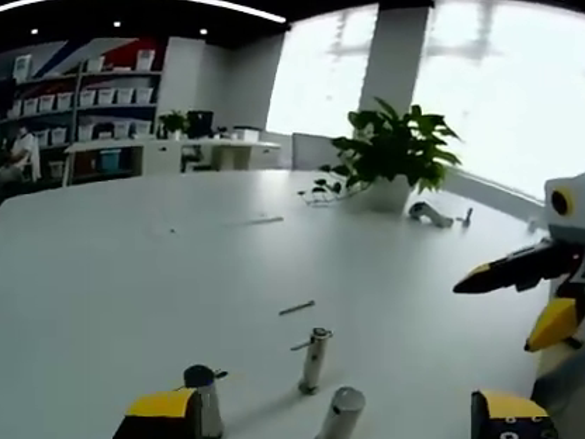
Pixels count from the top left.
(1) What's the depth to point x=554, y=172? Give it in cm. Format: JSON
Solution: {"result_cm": 162.2}
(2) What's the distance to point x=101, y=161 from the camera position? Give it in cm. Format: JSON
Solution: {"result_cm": 396.4}
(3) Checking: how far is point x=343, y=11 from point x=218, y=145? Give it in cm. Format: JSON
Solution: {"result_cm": 242.6}
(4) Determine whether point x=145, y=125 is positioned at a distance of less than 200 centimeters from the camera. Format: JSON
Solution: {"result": false}
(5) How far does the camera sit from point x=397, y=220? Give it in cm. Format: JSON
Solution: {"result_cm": 82.7}
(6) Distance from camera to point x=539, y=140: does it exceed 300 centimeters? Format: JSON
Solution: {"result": false}
